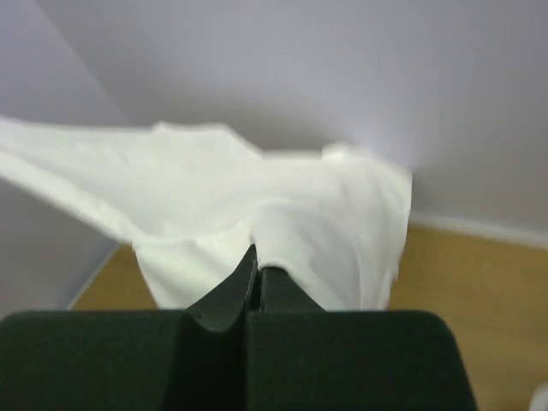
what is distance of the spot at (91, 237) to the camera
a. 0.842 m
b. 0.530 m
a
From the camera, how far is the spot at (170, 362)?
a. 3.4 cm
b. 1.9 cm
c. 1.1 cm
a
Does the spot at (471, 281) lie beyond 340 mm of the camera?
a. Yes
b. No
a
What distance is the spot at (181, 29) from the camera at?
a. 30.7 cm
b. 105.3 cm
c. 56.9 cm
c
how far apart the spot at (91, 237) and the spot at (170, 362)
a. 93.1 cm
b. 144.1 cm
a
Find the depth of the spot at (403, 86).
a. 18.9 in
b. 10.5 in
a
